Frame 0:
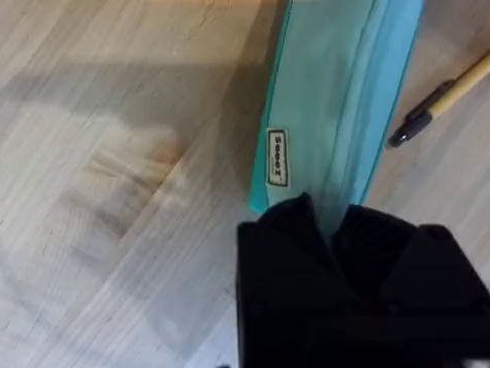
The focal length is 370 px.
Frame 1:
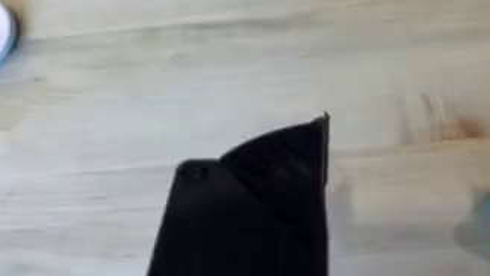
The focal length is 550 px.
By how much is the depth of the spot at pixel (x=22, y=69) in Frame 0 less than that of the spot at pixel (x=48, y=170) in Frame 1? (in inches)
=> 12.6 in
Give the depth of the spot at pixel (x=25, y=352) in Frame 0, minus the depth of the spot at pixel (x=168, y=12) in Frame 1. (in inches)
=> -12.4 in
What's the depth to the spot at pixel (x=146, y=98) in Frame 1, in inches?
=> About 21.1 in
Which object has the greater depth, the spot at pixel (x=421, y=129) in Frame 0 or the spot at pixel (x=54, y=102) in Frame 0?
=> The spot at pixel (x=421, y=129) in Frame 0
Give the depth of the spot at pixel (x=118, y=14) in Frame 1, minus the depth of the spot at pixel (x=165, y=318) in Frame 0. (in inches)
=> 12.1 in
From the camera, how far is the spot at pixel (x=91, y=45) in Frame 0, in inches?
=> About 8.9 in
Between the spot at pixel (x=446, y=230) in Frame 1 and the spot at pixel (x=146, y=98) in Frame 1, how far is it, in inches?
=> About 11.8 in
